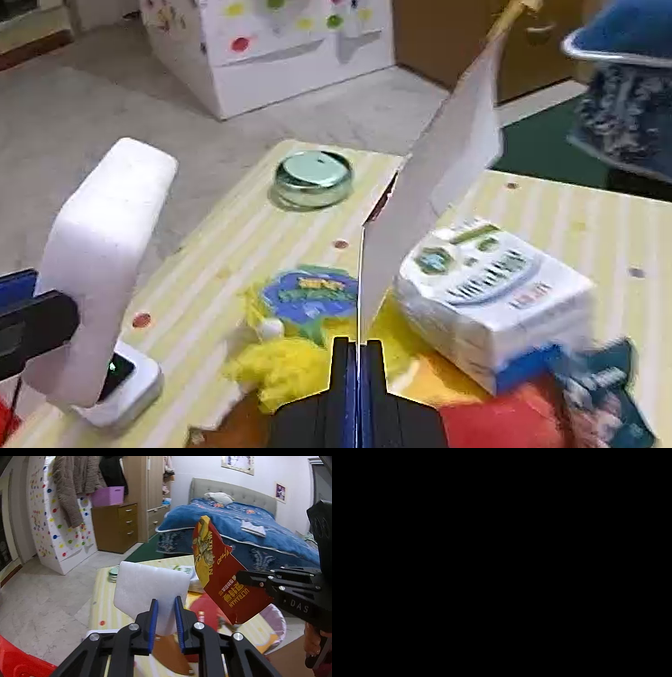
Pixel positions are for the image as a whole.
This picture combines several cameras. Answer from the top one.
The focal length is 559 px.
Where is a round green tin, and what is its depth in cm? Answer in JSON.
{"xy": [311, 182], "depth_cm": 47.1}
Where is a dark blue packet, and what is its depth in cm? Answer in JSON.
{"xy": [602, 420], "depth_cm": 24.6}
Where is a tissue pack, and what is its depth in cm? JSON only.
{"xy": [494, 303], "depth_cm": 25.5}
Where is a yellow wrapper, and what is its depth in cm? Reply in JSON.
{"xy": [287, 358], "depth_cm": 25.0}
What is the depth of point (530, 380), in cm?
25.2
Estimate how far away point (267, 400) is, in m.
0.237
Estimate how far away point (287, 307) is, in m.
0.302
